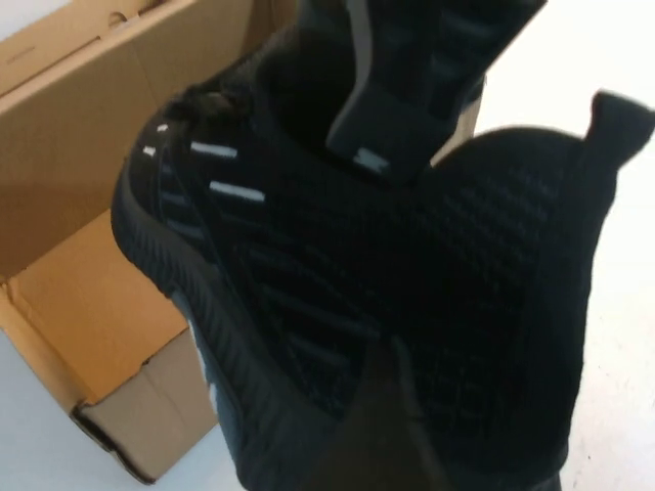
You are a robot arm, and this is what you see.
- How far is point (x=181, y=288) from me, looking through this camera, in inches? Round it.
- Around 8 in.
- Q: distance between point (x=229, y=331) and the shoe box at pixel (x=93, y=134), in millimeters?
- Roughly 352 mm.
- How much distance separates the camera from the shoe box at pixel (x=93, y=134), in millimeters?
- About 467 mm from the camera.
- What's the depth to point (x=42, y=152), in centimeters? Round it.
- Roughly 44 cm.
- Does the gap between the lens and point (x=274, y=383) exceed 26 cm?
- no
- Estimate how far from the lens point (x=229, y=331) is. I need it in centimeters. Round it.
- Looks like 17 cm.
